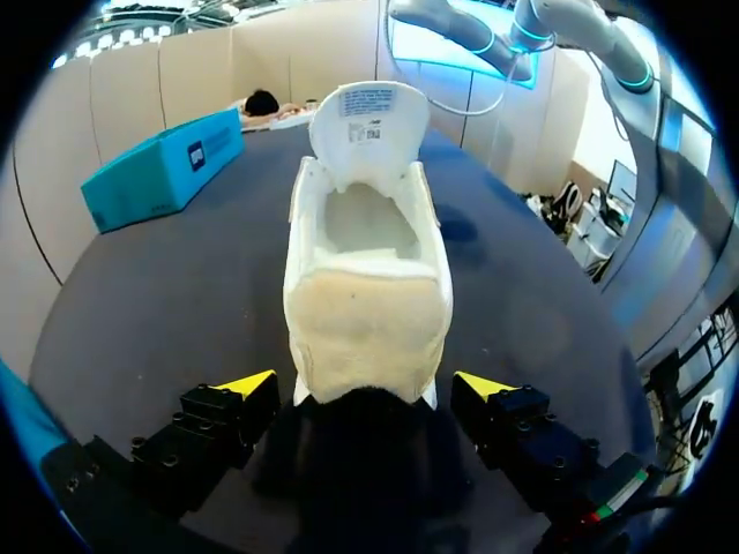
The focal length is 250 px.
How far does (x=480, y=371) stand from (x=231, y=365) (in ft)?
0.634

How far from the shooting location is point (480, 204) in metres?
0.357

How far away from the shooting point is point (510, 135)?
1659 millimetres

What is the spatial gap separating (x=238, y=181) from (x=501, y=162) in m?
2.349

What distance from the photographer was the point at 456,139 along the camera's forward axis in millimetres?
1786

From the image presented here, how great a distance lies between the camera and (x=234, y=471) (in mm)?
106

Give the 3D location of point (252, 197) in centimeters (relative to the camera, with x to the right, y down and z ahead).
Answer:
(-18.4, -13.6, 34.4)

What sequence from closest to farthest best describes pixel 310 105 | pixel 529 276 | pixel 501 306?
pixel 501 306, pixel 529 276, pixel 310 105

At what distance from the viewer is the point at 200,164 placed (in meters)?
0.362

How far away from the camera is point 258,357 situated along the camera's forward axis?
168mm

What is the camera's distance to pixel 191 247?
0.843 ft

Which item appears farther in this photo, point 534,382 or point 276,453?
point 534,382

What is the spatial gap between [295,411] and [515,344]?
185 millimetres

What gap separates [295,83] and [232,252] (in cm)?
226.2

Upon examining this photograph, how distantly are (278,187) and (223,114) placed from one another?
320 millimetres

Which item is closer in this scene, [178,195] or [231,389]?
[231,389]

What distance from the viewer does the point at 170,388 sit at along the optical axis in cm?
13.6

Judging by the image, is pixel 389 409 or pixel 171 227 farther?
pixel 171 227

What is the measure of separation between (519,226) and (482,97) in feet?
6.505

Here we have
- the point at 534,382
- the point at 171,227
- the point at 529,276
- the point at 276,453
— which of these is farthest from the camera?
the point at 171,227

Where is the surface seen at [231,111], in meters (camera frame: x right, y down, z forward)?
(-0.352, -0.445, 0.443)

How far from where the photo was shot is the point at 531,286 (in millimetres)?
231

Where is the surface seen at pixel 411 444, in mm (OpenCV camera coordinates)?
(29, 104, 130)
